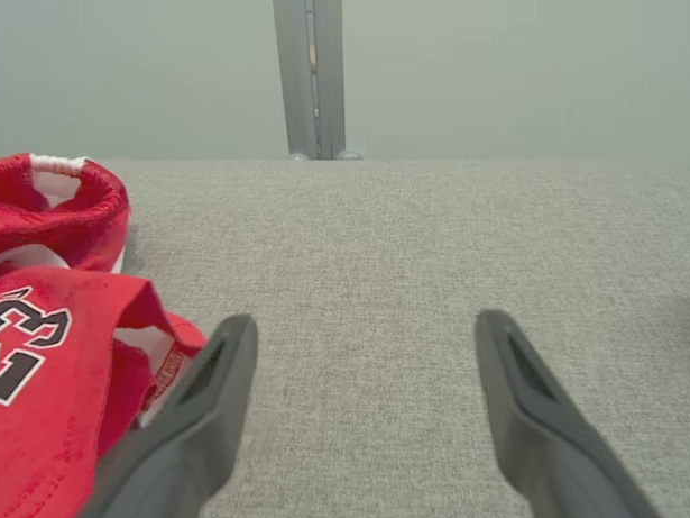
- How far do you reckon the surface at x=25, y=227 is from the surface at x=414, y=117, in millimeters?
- roughly 535 mm
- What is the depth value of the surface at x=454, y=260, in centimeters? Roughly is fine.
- 27 cm.
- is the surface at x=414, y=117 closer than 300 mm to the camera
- nope
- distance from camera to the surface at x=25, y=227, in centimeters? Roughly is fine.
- Close to 22 cm.
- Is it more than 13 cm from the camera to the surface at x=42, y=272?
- yep
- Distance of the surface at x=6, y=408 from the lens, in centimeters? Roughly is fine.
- Roughly 15 cm from the viewpoint.
